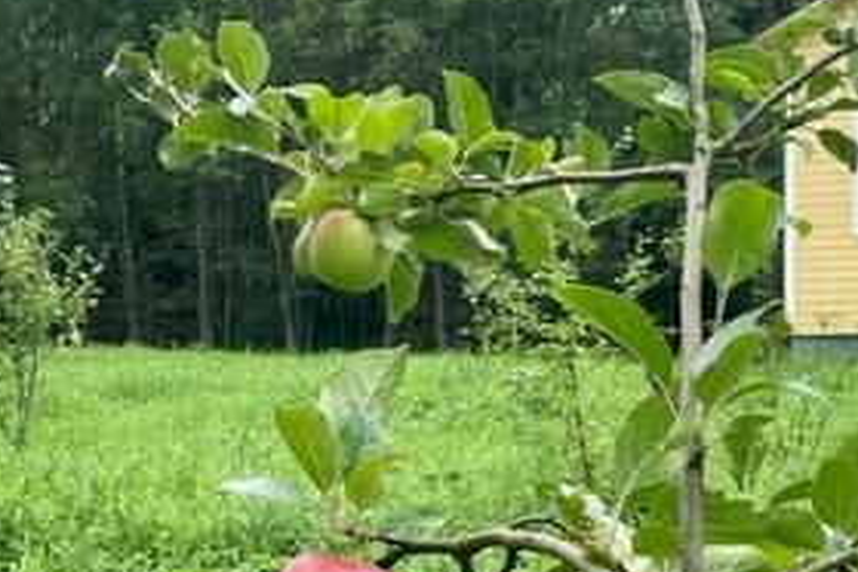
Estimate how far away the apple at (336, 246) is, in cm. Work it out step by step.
Opposite edges: (292, 254), (392, 254)
Actual span ≈ 5.1 cm
Span in the image = 392 - 292 = 100 px
Focal length ≈ 1690 px
Depth = focal length · actual span / span in the image = 1690 · 5.1 / 100 = 86.2 cm
